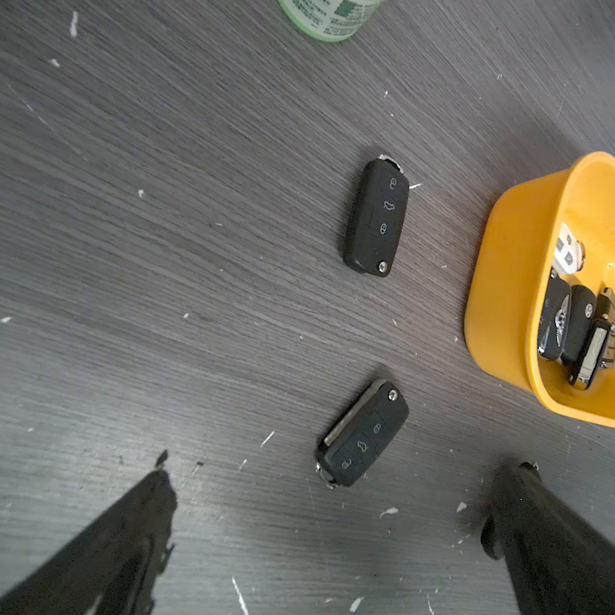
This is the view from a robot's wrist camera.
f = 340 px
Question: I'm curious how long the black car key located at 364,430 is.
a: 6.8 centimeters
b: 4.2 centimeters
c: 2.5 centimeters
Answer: a

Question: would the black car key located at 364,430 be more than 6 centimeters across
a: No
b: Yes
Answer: a

